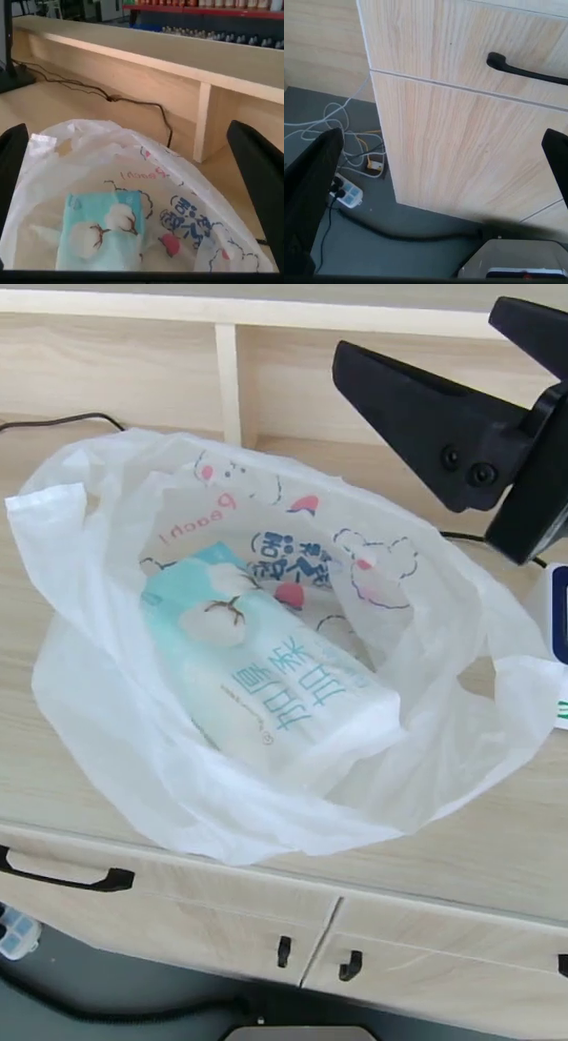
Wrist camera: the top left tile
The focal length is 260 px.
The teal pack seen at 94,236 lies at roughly 292 millimetres from the camera.
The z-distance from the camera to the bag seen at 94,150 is 337 millimetres.
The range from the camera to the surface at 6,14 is 610 millimetres.
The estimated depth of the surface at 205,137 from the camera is 462 millimetres.
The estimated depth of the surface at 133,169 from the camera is 360 millimetres.
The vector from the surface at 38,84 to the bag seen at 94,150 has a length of 621 millimetres.
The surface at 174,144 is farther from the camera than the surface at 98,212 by 241 millimetres.
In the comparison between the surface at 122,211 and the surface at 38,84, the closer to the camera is the surface at 122,211.
